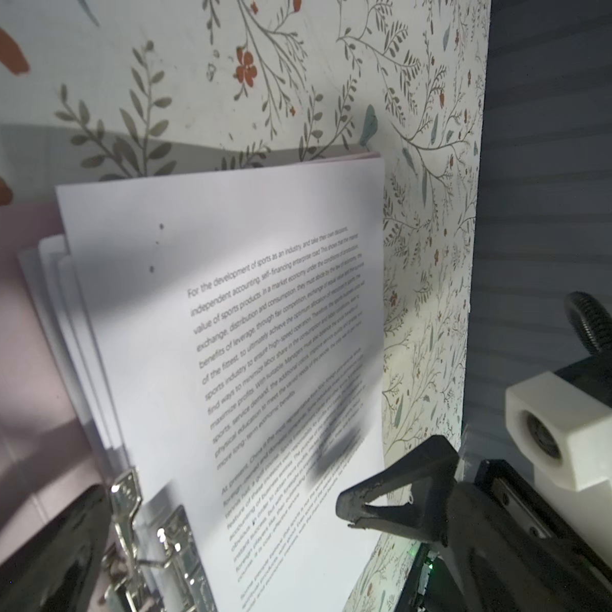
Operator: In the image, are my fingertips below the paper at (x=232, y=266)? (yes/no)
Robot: yes
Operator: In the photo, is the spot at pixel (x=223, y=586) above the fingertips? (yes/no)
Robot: no
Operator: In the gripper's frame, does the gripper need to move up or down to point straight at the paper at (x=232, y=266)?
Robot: up
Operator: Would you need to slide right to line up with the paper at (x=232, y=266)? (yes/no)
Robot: no
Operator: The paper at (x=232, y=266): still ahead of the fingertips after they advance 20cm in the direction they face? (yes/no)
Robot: no
